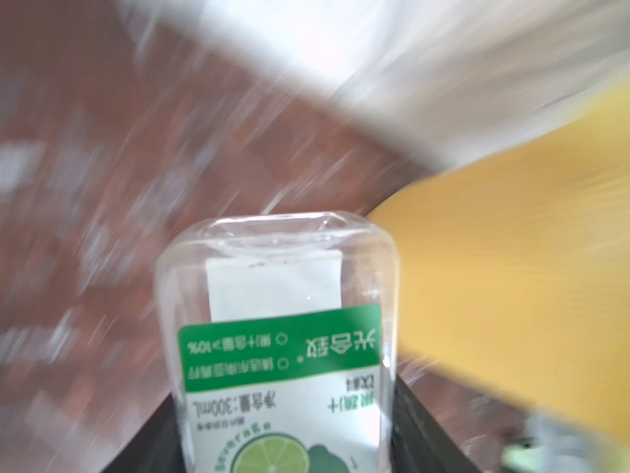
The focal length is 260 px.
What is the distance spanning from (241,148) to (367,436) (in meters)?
0.26

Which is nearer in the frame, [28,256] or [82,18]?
[28,256]

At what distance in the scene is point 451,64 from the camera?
33.9cm

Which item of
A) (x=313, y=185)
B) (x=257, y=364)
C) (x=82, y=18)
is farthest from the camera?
(x=313, y=185)

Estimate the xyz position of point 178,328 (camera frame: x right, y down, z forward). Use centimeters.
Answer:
(-3.3, 2.0, 6.0)

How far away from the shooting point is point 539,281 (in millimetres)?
194

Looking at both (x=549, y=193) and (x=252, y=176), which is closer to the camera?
(x=549, y=193)

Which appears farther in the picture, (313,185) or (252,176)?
(313,185)

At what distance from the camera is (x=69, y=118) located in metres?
0.19

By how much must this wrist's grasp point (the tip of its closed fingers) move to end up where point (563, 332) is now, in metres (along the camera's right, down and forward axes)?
(0.174, 0.009, 0.099)

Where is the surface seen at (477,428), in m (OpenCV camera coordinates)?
(0.280, 0.313, 0.491)

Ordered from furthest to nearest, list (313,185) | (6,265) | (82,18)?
(313,185)
(82,18)
(6,265)

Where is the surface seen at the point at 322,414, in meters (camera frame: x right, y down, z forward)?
(0.002, 0.045, 0.072)

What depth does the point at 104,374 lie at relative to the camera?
0.633 ft

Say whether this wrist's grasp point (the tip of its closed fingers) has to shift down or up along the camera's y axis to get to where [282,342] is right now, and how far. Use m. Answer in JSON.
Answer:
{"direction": "up", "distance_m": 0.026}

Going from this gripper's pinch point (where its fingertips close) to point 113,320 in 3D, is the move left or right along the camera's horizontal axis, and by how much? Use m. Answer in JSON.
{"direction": "left", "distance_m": 0.153}

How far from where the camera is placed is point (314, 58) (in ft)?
1.10

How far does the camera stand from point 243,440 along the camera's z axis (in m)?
0.07

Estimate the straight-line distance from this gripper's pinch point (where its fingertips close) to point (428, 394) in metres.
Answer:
0.41

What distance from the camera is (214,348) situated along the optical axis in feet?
0.20

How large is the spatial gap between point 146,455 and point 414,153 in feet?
1.59

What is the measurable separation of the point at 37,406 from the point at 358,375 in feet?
0.79

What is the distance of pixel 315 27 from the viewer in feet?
0.97

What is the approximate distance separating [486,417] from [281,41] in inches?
26.12

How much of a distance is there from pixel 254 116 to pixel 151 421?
283 mm

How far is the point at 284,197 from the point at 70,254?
19.9 cm

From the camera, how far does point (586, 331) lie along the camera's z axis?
183 millimetres
